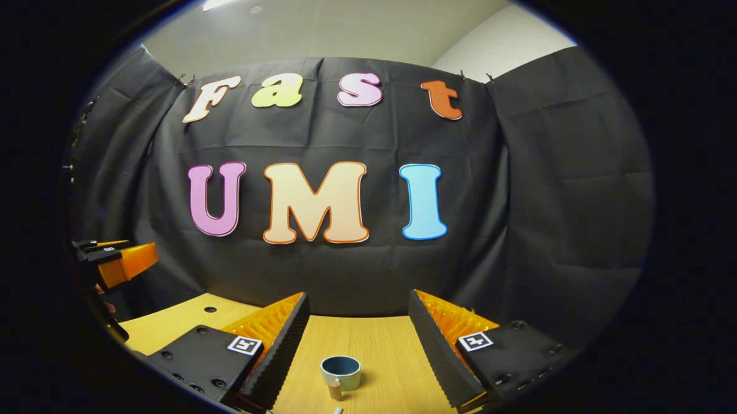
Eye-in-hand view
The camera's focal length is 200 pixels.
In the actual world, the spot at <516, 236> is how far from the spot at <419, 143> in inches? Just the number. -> 24.3
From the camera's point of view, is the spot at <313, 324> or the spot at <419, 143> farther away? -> spot at <419, 143>
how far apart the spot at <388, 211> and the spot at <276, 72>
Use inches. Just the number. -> 36.1
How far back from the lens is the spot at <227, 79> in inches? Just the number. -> 23.3
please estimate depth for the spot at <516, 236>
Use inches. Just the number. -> 26.8
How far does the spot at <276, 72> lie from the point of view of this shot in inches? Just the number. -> 26.8
